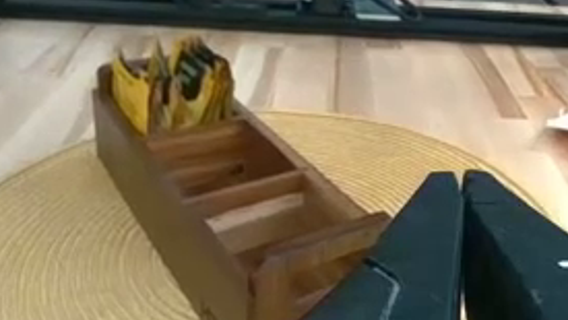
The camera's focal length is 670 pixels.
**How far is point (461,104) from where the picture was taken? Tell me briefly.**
56 centimeters.

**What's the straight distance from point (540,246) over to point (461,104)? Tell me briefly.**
Roughly 51 centimeters in a straight line.

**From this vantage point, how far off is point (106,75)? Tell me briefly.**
About 45 centimeters.

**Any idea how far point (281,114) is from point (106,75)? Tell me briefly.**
approx 14 centimeters

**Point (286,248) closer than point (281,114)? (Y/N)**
Y

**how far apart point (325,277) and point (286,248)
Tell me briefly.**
Estimated: 3 centimeters.

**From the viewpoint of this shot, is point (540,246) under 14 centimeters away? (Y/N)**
Y

